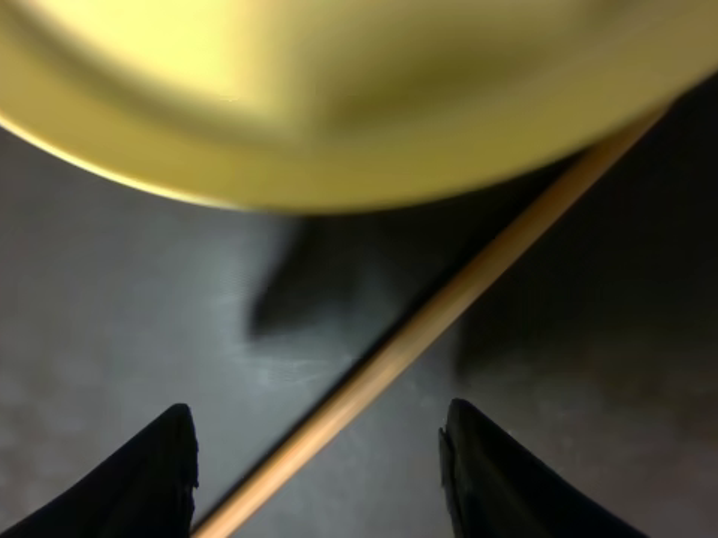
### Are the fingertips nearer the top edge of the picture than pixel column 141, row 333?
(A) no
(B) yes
A

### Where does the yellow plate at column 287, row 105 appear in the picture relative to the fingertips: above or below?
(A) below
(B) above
B

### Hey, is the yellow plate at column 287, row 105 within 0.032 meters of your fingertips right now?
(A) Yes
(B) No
B

